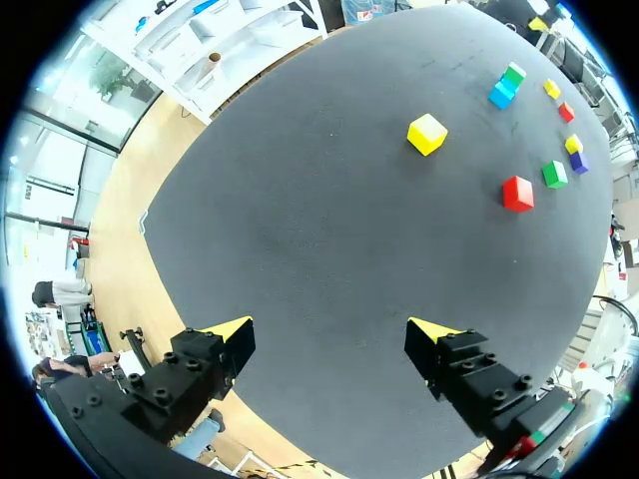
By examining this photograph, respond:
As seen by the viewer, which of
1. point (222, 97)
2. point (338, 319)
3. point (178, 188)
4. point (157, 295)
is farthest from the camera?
point (157, 295)

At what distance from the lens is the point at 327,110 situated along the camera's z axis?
0.225 metres

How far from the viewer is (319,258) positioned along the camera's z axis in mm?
210

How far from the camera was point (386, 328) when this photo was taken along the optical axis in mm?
191

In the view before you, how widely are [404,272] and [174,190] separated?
0.349 metres

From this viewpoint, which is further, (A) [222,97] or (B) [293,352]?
(A) [222,97]

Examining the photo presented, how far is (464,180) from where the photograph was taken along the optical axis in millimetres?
190

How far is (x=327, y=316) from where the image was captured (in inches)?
7.99

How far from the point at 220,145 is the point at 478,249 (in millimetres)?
357

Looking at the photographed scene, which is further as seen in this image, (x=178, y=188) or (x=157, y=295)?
(x=157, y=295)

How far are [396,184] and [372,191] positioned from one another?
0.087 feet

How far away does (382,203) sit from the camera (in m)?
0.204

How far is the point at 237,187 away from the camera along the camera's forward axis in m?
0.237

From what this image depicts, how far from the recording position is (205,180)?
250 mm

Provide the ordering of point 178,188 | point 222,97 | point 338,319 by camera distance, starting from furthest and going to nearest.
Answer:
point 222,97 → point 178,188 → point 338,319

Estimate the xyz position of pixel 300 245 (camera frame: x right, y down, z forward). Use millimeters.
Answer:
(-30, 2, 215)

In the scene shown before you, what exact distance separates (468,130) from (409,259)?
0.611 ft

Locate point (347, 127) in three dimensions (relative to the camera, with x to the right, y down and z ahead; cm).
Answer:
(2.2, -13.7, 21.9)

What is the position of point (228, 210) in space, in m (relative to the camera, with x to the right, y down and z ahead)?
(-0.124, -0.042, 0.236)

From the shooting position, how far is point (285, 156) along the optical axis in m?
0.229

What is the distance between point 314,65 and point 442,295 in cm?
36.3

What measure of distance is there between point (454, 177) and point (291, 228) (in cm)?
18.8

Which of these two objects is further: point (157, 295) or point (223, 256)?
point (157, 295)
